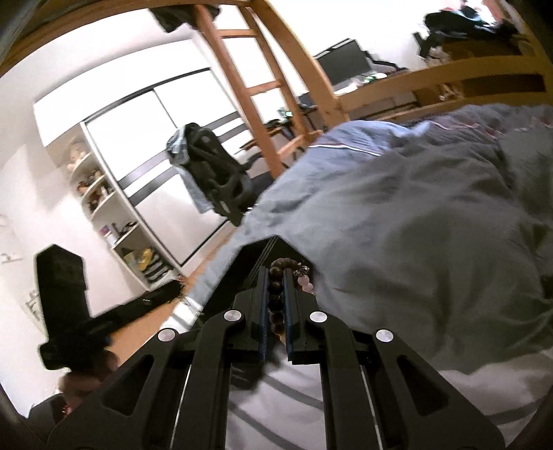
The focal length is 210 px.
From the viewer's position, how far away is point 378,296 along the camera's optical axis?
195mm

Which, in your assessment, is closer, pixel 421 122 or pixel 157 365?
pixel 157 365

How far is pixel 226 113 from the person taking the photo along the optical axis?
2451mm

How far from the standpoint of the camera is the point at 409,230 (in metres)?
0.198

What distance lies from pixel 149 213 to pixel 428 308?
2.160 m

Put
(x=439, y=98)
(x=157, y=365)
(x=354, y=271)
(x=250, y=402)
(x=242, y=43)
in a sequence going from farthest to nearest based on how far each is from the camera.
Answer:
(x=242, y=43), (x=439, y=98), (x=354, y=271), (x=250, y=402), (x=157, y=365)

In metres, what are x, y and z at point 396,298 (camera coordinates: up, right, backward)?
(-0.073, 0.119, -0.179)

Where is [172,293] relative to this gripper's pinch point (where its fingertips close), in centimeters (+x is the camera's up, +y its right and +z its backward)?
(-2.9, -10.0, -5.0)

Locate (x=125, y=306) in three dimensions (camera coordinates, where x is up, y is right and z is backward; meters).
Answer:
(-0.067, -0.123, -0.132)

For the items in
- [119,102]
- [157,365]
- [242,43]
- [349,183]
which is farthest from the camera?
[242,43]

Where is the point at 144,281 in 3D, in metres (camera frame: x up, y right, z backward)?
(-0.597, -1.382, -1.874)

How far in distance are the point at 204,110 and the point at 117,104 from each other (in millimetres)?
1085

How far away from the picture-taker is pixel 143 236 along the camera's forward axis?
1937 mm

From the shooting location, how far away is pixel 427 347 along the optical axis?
0.413 feet

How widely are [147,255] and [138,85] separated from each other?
1882mm

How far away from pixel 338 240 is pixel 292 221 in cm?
10.5

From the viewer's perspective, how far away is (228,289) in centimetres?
30.9

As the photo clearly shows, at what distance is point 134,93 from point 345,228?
255.6 cm

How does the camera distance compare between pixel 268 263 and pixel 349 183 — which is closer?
pixel 268 263

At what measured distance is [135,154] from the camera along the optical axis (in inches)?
67.23

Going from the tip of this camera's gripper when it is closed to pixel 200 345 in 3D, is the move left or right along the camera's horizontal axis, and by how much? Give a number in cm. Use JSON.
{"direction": "left", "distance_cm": 2.7}

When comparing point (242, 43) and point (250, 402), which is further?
point (242, 43)

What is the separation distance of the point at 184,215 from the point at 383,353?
2.251 m

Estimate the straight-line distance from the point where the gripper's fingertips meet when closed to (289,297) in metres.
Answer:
0.039

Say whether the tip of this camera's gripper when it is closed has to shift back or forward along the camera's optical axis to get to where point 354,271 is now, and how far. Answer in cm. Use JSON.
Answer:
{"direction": "forward", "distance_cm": 9.3}

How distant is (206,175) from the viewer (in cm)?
144.8

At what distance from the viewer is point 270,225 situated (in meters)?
0.405
